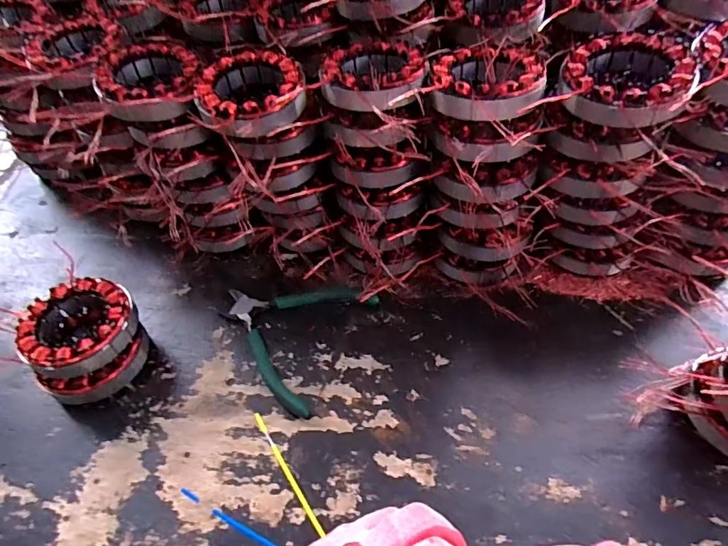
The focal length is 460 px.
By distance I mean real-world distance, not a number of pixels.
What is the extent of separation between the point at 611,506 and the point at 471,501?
9.5cm

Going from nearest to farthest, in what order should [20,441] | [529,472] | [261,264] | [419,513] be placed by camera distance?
1. [419,513]
2. [529,472]
3. [20,441]
4. [261,264]

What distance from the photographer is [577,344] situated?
399mm

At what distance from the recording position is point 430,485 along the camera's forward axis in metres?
0.331

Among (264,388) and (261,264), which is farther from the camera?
(261,264)

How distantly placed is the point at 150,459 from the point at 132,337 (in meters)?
0.100

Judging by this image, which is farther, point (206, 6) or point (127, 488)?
point (206, 6)

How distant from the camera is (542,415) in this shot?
14.16 inches

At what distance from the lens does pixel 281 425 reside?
0.368 meters

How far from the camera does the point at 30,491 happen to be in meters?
0.349

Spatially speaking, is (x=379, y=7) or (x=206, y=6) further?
(x=206, y=6)

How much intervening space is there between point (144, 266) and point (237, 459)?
25.0 centimetres

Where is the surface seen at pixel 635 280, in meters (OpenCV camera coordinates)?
(0.259, 0.007, 0.437)

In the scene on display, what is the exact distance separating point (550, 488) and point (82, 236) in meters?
0.537

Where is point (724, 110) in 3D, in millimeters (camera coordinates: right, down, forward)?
(259, -116, 328)

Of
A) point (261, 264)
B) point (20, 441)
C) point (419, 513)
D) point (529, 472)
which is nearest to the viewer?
point (419, 513)

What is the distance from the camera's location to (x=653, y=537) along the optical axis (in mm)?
300

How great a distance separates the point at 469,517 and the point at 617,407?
0.148 metres

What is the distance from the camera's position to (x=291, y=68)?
37.3 cm

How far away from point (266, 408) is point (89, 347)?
0.145 metres

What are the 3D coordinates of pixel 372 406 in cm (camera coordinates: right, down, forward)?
(0.7, 11.0, 37.6)

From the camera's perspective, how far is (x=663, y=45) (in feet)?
1.105

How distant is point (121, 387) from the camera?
1.298 ft
